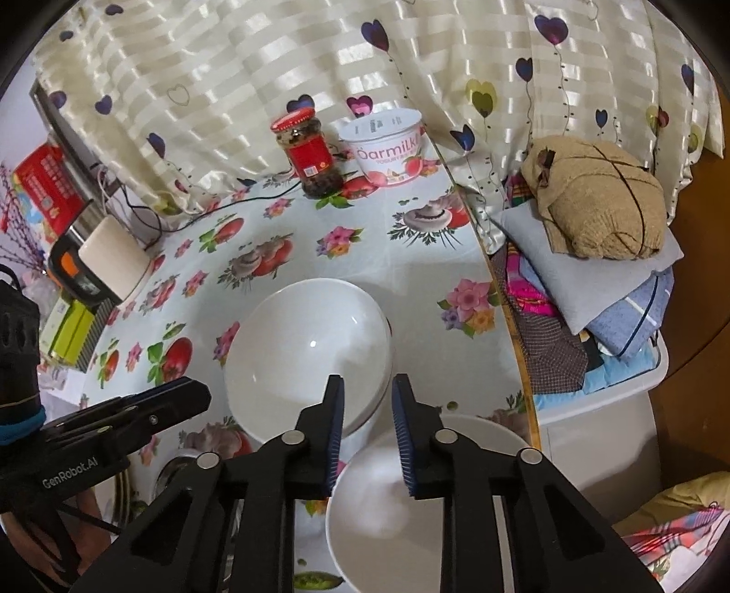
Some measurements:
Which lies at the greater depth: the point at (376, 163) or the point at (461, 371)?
the point at (376, 163)
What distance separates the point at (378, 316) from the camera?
roughly 0.163 m
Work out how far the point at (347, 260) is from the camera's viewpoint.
roughly 0.300 m
